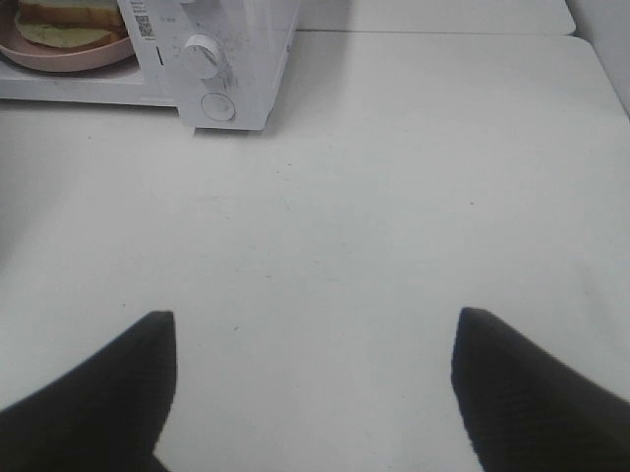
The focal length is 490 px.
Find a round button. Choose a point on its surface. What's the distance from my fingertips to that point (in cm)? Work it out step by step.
Where the fingertips would meet: pixel (315, 344), depth ~ 12.0 cm
Round button: pixel (218, 107), depth ~ 52.0 cm
Forward = object depth - fingertip depth = 52.0 - 12.0 = 40.0 cm
Right of the fingertips ~ -10.2 cm
Down from the fingertips ~ -14.7 cm
Total distance = sqrt(forward**2 + right**2 + down**2) = sqrt(40.0**2 + (-10.2)**2 + (-14.7)**2) = 43.8 cm
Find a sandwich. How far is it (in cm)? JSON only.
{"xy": [73, 25], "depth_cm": 58.1}
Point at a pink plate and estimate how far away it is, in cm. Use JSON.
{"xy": [40, 58], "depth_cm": 54.1}
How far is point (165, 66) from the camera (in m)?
0.491
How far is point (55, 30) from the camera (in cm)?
58.0
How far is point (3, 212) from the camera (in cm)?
49.4
